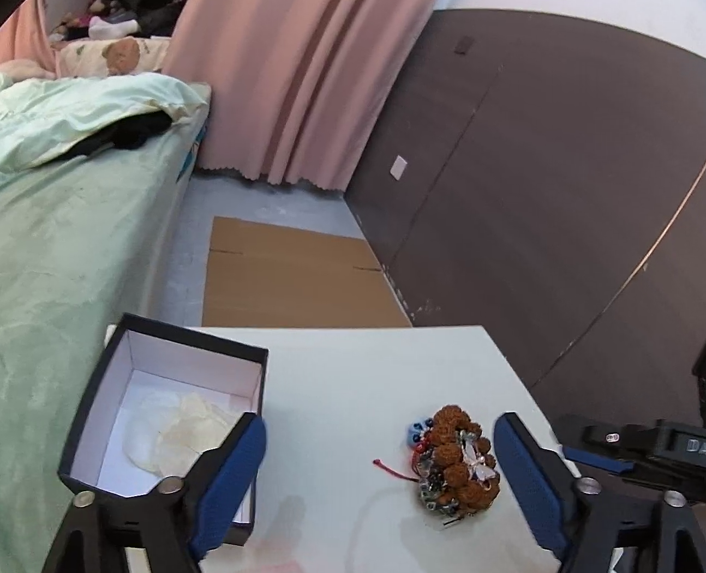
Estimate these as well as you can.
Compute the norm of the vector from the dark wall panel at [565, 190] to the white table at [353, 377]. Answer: 69.3 centimetres.
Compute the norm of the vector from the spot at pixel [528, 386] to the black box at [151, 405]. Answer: 76.2 centimetres.
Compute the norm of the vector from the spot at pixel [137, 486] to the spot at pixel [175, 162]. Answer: 68.7 centimetres.
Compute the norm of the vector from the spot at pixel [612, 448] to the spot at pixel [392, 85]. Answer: 166.6 centimetres.
